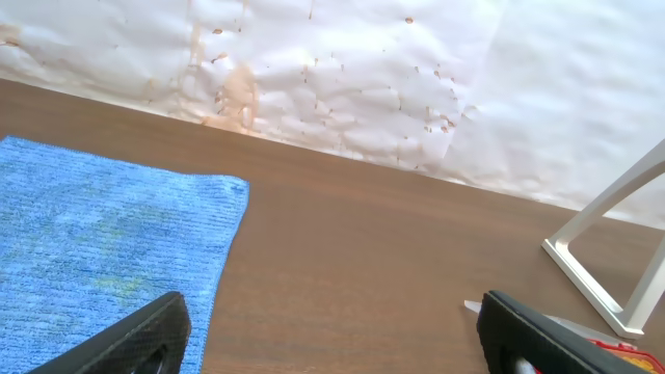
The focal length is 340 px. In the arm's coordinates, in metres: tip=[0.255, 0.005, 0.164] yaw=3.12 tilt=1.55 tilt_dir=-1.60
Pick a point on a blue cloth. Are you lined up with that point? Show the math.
Blue cloth: at (118, 229)
Where the gripper would land if lowered vertically: below the image
Gap right in the image ≈ -0.177 m
Gap up in the image ≈ 0.189 m
Image right, in the arm's axes = (cos(yaw), sin(yaw)) = (cos(3.12), sin(3.12)) = (-1.000, 0.022)
Image up, in the arm's axes = (-sin(yaw), cos(yaw)) = (-0.022, -1.000)
Move = gap right × image right + gap up × image up = -0.177 × (-1.000, 0.022) + 0.189 × (-0.022, -1.000) = (0.173, -0.193) m
Target = tip + move = (0.255, 0.005) + (0.173, -0.193) = (0.428, -0.188) m
Length of the move = √(0.173² + (-0.193)²) = 0.259 m
Lined up (within 0.02 m)? 0.259 ≥ 0.02, so no
